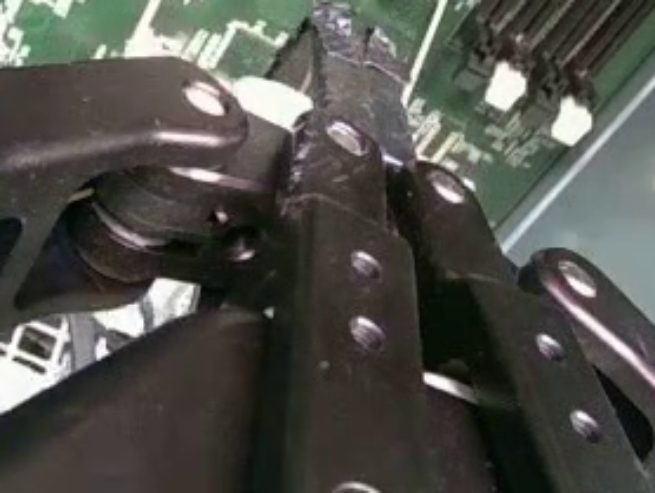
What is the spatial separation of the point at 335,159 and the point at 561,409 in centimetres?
4.5

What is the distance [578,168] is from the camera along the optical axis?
0.842ft

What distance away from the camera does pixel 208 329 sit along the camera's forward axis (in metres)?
0.085

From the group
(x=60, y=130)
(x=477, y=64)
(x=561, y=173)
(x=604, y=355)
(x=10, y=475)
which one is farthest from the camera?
(x=561, y=173)

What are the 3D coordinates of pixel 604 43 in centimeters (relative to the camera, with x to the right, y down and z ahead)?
(7.0, -5.1, 23.5)

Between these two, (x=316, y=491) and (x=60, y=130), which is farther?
(x=60, y=130)

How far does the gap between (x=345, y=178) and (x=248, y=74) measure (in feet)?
0.449

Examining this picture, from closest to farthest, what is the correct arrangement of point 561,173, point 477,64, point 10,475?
1. point 10,475
2. point 477,64
3. point 561,173

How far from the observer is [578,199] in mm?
252

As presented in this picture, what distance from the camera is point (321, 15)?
16.3cm

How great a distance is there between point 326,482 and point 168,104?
0.184 feet

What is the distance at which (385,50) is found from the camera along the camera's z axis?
0.522 ft

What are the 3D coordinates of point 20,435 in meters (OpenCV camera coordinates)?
(-0.021, 0.013, 0.066)

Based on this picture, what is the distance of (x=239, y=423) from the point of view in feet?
0.252

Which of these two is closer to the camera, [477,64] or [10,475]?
[10,475]

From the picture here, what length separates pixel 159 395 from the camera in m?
0.075

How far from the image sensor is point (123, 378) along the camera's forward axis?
0.246 ft

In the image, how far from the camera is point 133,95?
0.345ft

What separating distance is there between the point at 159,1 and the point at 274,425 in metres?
0.180

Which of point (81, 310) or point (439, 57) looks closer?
point (81, 310)

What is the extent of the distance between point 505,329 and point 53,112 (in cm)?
5.1

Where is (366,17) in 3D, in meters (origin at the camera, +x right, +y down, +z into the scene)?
(0.010, -0.058, 0.235)
